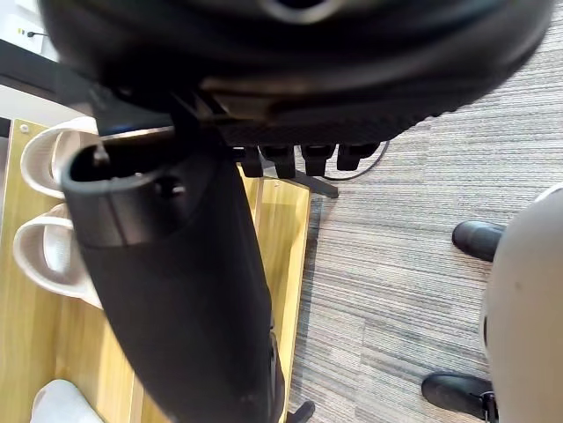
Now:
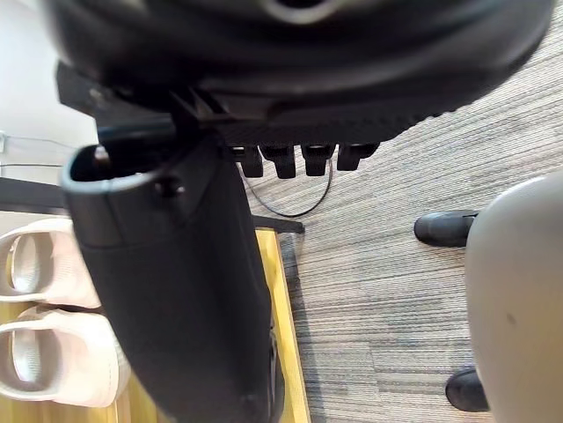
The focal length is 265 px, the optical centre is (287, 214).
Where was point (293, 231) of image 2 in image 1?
[326, 194]
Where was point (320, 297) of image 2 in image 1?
[332, 265]
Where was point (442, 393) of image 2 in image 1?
[418, 383]
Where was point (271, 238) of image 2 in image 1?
[304, 195]
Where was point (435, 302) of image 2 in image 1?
[444, 306]
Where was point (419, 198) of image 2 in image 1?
[471, 202]
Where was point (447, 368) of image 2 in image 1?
[431, 365]
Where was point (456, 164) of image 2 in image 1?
[527, 178]
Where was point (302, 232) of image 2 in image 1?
[334, 198]
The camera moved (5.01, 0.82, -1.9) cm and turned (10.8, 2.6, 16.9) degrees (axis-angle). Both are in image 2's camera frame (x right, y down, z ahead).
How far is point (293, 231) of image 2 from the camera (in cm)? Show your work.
Same point in image 1: (326, 194)
Lens distortion: small
Corrected for the turn = (326, 194) rotated by (-10.8, -2.6, -16.9) degrees = (314, 235)
Parallax in x = 314 − 293 = 21 px
Pixels from centre = 314 − 287 = 27 px
Depth = (focal length × move right − pixels from centre × move ahead) / parallax = (265 × 5.01 − 27 × (-1.9)) / 21 = (1327.65 − (-51.3)) / 21 = 1378.95 / 21 = 65.7 cm
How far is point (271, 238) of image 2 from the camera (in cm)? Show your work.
Same point in image 1: (304, 195)
Lens distortion: small
Corrected for the turn = (304, 195) rotated by (-10.8, -2.6, -16.9) degrees = (293, 242)
Parallax in x = 293 − 271 = 22 px
Pixels from centre = 293 − 287 = 6 px
Depth = (focal length × move right − pixels from centre × move ahead) / parallax = (265 × 5.01 − 6 × (-1.9)) / 22 = (1327.65 − (-11.4)) / 22 = 1339.05 / 22 = 60.9 cm
